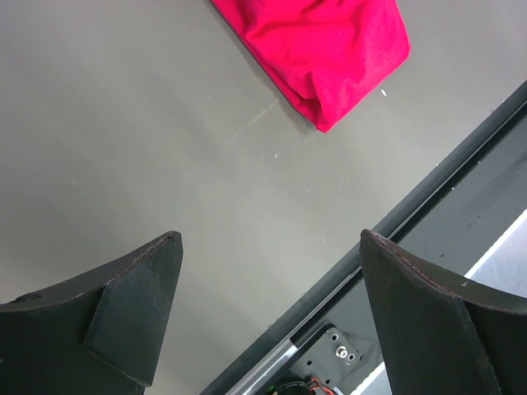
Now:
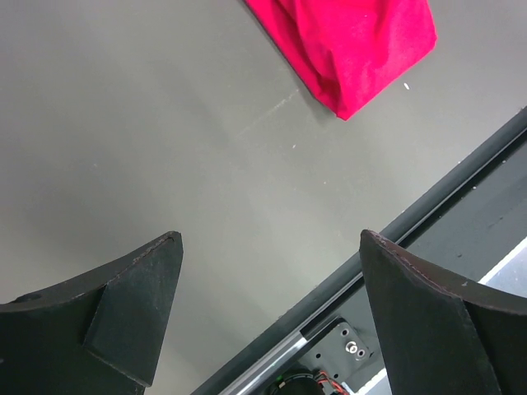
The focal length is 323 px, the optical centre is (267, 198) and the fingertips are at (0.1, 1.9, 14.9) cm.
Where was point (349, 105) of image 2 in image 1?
[329, 119]
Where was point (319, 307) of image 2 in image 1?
[308, 314]
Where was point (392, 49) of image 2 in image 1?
[368, 64]
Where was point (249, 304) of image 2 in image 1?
[238, 316]
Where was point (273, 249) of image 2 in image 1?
[259, 259]
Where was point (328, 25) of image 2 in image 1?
[306, 44]
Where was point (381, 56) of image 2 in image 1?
[358, 72]
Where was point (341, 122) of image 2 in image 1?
[321, 133]
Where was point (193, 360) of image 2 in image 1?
[184, 375]
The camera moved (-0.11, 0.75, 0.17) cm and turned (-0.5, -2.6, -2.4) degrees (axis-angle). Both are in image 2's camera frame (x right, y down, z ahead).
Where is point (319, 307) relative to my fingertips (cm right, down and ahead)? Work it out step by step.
Match in image 1: (308, 314)
Lens distortion: small
With the camera's turn undone = (308, 314) rotated by (0.5, 2.6, 2.4) degrees = (318, 313)
Disparity in y = 313 − 307 = 6 px, too small to triangulate
Depth ≈ 37.4 cm
Right of the camera = (x − centre x) × depth / focal length = (319 − 267) × 37.4 / 323 = 6.0 cm
Down from the camera = (y − centre y) × depth / focal length = (307 − 198) × 37.4 / 323 = 12.6 cm
Offset = (right, down, depth) − fingertips = (6.0, 12.6, 37.4) − (0.1, 1.9, 14.9) = (5.9, 10.7, 22.5) cm
Would closing now pinch that exact spot? no
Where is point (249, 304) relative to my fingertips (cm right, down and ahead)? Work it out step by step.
Match in image 1: (238, 316)
Lens distortion: small
With the camera's turn undone = (238, 316) rotated by (0.5, 2.6, 2.4) degrees = (248, 311)
Disparity in y = 311 − 304 = 7 px, too small to triangulate
Depth ≈ 33.8 cm
Right of the camera ≈ -2.0 cm
Down from the camera ≈ 11.2 cm
Offset = (right, down, depth) − fingertips = (-2.0, 11.2, 33.8) − (0.1, 1.9, 14.9) = (-2.1, 9.3, 18.9) cm
Would closing now pinch that exact spot? no
